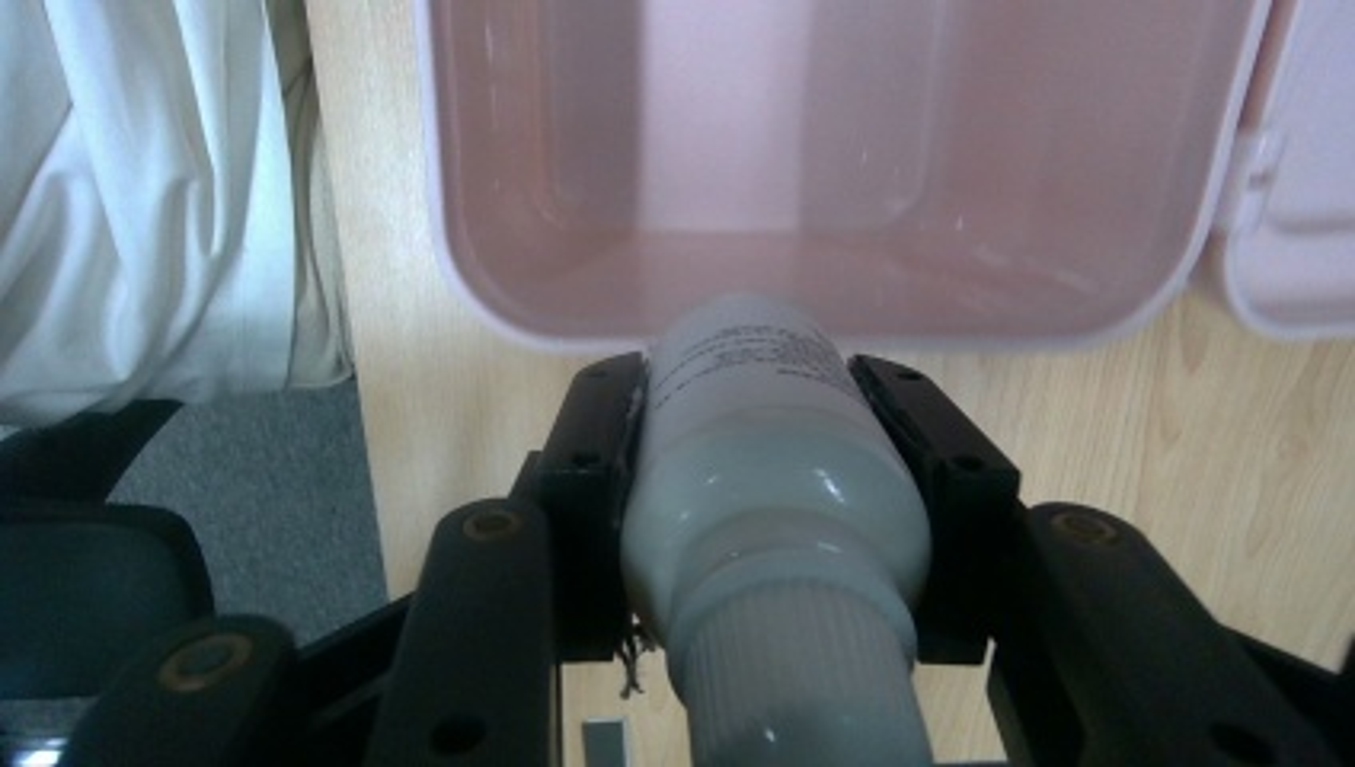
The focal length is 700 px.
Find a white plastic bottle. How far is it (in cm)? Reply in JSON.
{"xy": [774, 535], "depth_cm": 6.4}
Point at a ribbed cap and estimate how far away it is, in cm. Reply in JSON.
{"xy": [794, 679], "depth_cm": 5.5}
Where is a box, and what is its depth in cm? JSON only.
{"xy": [947, 167], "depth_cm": 24.9}
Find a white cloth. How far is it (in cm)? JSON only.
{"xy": [148, 241], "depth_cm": 25.6}
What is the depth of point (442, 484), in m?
0.293
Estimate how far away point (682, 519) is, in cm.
6.9
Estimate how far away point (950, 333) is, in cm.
15.8
